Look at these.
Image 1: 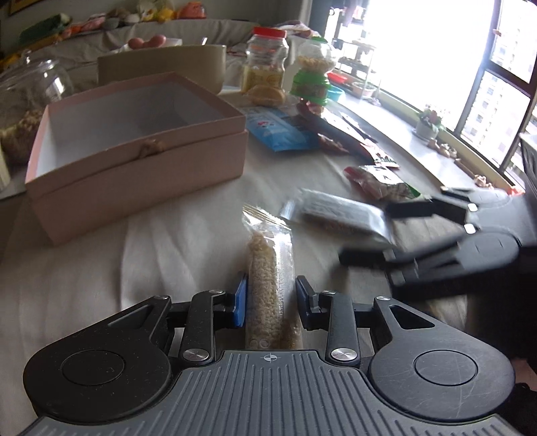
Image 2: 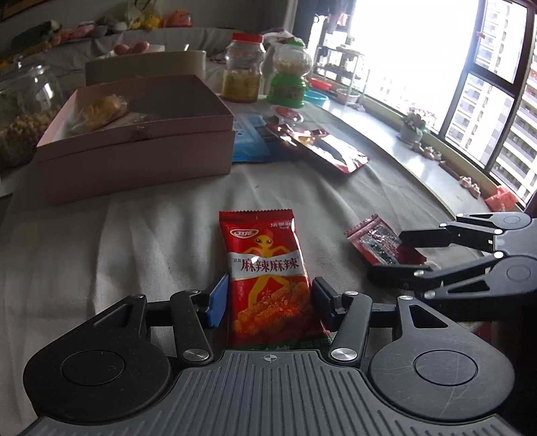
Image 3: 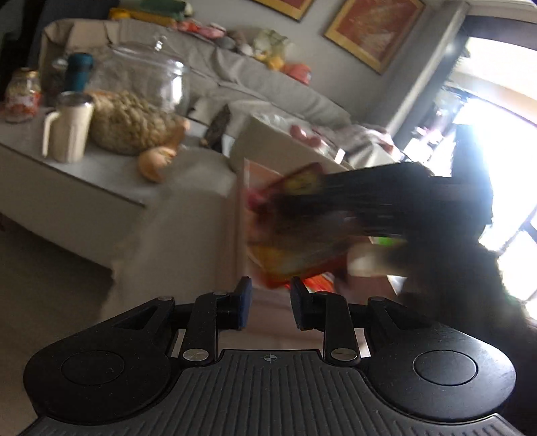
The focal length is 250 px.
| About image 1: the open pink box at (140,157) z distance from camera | 17.0cm |
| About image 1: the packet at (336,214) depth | 21.4cm |
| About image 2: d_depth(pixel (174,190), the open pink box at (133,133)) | 4.1cm |
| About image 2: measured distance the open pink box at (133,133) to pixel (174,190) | 6.8cm |
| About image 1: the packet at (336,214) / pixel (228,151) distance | 11.1cm |
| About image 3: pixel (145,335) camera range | 6.4cm |
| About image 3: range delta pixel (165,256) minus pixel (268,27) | -140.9cm |
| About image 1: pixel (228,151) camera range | 21.8cm |
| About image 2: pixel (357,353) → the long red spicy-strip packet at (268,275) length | 9.2cm |
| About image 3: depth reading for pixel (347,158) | 161.2cm |
